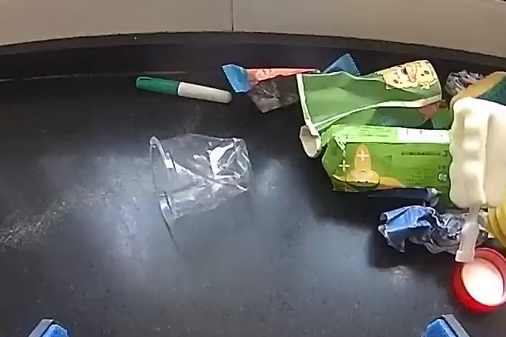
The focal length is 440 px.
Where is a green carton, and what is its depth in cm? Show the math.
Location: (361, 156)
Edge pixels: (385, 188), (386, 127)
Apparent size = √((386 - 385)² + (188 - 127)²) = 61 px
Real size ≈ 4.8 cm
Depth = focal length · real size / apparent size = 440 · 4.8 / 61 = 34.6 cm
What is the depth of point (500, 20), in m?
0.371
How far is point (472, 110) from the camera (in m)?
0.281
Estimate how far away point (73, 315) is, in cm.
30.8
